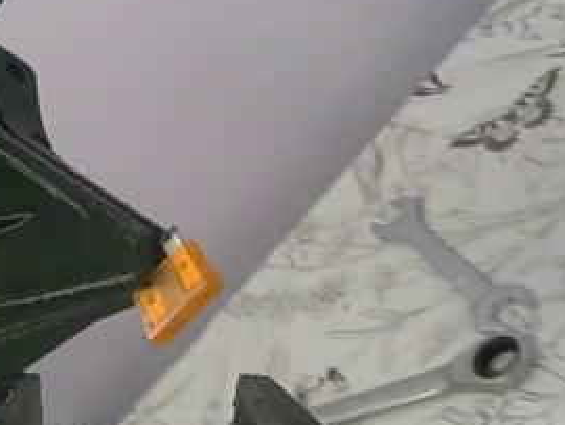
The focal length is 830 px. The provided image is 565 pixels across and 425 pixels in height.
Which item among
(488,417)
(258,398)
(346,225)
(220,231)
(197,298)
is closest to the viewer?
(258,398)

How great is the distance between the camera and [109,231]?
170 mm

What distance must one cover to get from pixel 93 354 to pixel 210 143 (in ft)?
0.712

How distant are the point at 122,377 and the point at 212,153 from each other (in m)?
0.220

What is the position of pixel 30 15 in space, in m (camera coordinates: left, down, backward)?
(0.201, -0.158, -0.651)

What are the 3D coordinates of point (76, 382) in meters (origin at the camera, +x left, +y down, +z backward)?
(0.188, 0.155, -0.727)

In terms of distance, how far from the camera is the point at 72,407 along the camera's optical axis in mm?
731

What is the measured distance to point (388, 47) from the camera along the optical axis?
772mm

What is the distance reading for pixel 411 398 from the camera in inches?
19.93

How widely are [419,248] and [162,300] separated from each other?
459 millimetres

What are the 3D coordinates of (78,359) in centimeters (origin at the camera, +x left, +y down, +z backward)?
(18.4, 13.2, -72.2)

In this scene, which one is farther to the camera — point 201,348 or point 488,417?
point 201,348

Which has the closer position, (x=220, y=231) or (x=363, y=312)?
(x=363, y=312)

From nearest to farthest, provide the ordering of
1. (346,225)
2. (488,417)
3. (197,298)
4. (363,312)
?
(197,298) → (488,417) → (363,312) → (346,225)

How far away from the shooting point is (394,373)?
534 millimetres

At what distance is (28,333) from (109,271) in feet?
0.125

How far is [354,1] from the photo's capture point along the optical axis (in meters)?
0.751

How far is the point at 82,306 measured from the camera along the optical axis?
0.173 metres

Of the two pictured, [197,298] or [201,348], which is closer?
[197,298]

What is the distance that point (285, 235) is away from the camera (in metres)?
0.768

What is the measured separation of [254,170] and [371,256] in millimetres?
162

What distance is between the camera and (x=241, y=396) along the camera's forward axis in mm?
131

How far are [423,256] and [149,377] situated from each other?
0.294 meters
